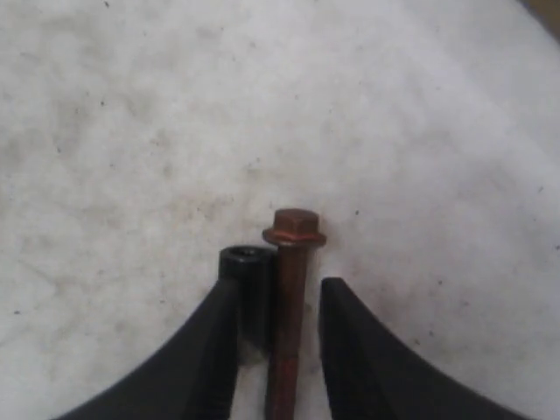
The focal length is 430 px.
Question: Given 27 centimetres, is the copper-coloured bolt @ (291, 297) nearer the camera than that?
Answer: Yes.

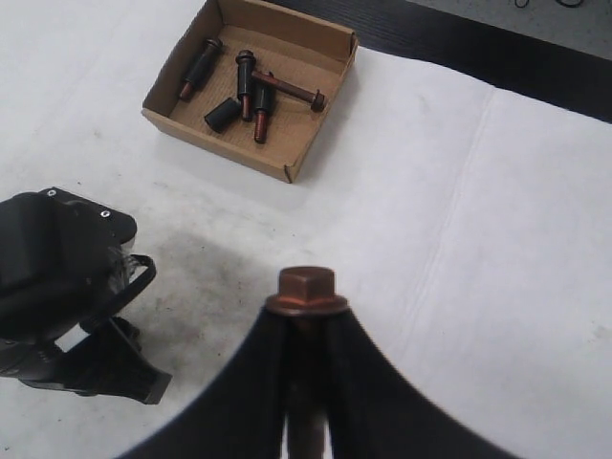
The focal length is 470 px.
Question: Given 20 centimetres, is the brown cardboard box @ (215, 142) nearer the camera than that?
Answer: No.

